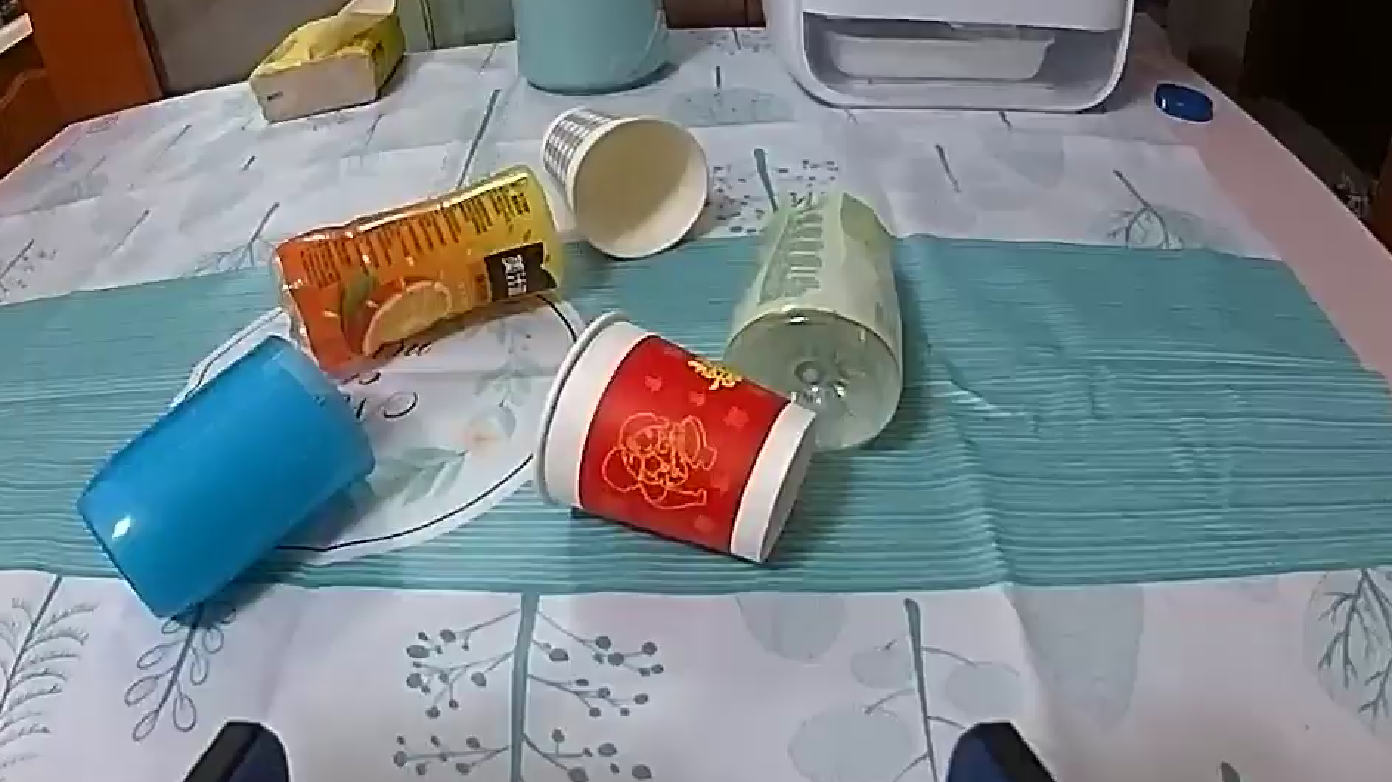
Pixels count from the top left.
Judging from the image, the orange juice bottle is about 4.8 in long.
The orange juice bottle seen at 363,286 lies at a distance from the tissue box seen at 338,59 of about 14.6 in.
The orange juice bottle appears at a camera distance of 14.4 in.
